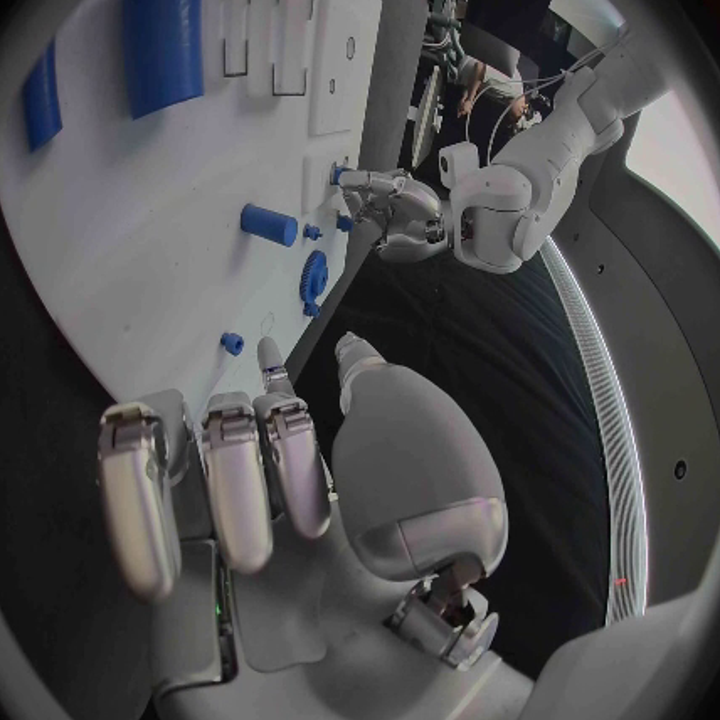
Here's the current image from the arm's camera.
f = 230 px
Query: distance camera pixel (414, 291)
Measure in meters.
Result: About 1.141 meters.
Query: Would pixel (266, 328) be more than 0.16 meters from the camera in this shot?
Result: Yes.
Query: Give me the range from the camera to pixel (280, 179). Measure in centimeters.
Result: About 15.9 centimeters.
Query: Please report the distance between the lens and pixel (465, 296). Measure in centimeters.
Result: About 127.6 centimeters.
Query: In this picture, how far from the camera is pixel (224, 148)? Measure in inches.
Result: About 3.7 inches.
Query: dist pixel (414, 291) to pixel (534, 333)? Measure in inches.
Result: About 38.7 inches.
